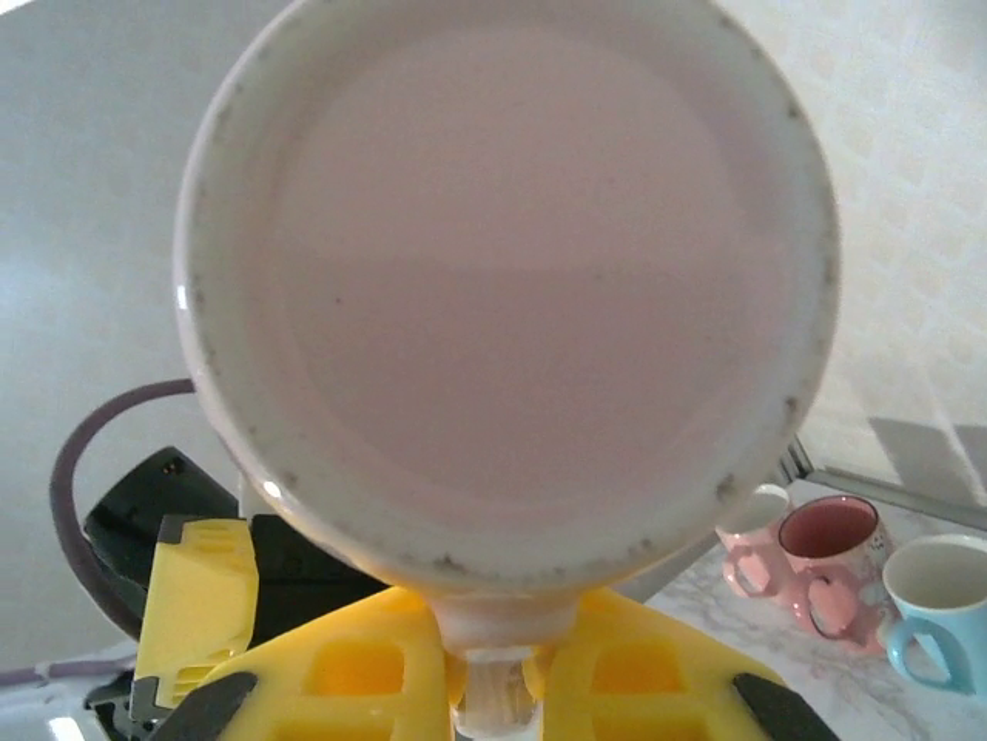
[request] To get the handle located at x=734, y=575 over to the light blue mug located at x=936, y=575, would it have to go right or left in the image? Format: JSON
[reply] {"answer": "right"}
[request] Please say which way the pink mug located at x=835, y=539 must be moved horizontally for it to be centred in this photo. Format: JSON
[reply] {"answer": "left"}
